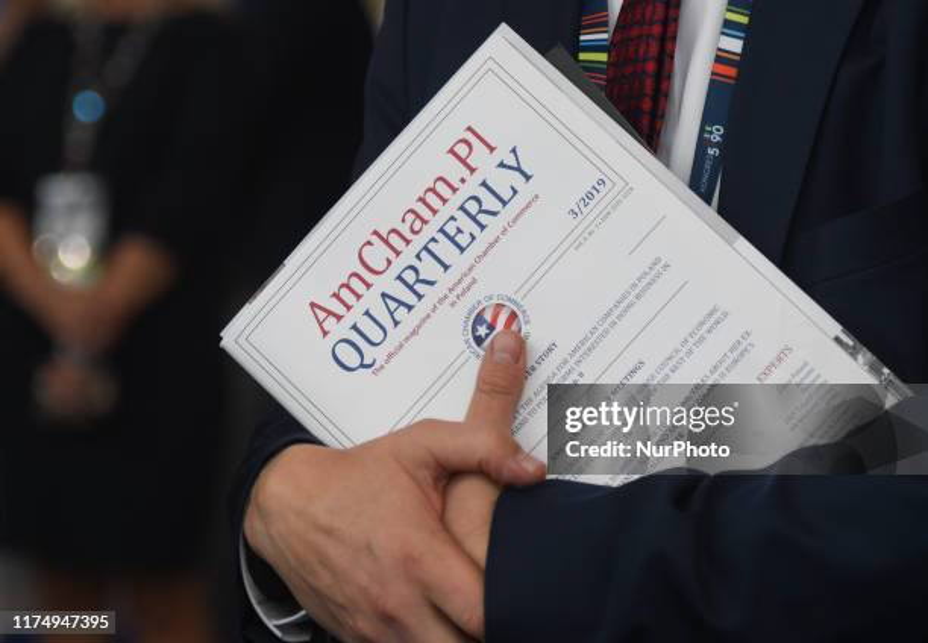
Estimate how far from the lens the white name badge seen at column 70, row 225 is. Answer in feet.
6.6 ft
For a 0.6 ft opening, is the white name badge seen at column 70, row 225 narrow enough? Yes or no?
Yes
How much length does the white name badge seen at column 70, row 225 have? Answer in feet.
0.4 ft
